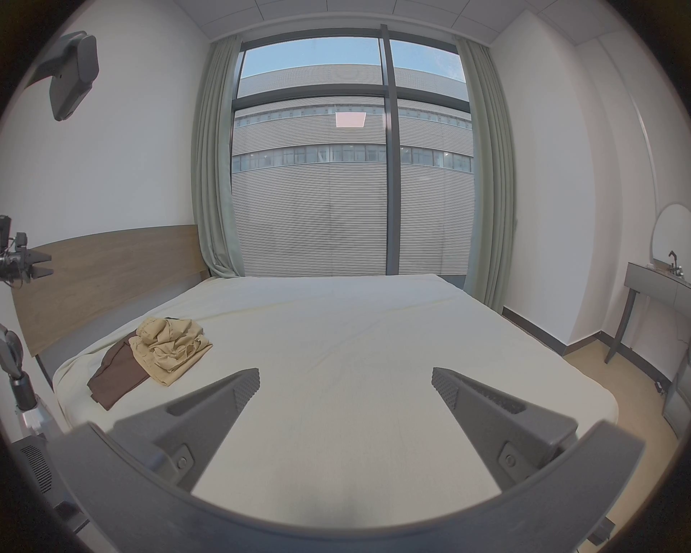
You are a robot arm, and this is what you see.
distance camera to the spot at x=272, y=110 (m): 1.2
measured depth of the spot at x=294, y=349 (m): 0.6
real distance the spot at x=433, y=139 to the spot at x=272, y=110 (m): 1.4
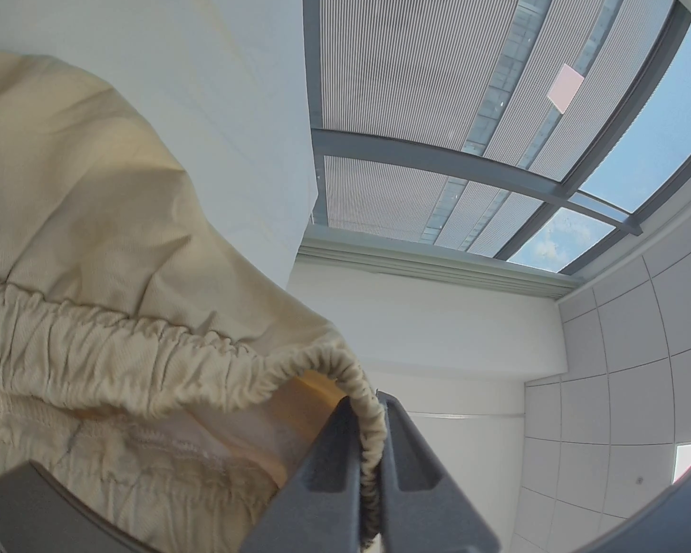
distance camera to the spot at x=397, y=197 (m): 1.6
measured depth of the spot at x=316, y=278 (m): 2.2
real distance the spot at x=510, y=282 to the spot at x=397, y=197 (m): 1.4
